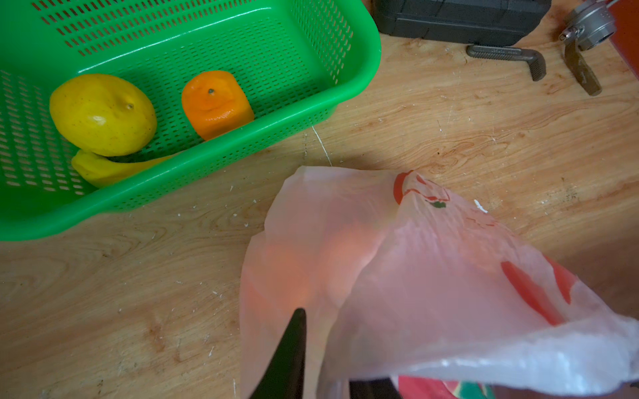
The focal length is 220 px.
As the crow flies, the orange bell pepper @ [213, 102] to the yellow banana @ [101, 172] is 133 millimetres.
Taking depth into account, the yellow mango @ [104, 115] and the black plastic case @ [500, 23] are 501 millimetres apart.
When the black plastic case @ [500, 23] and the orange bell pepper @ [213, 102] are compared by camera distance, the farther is the black plastic case.
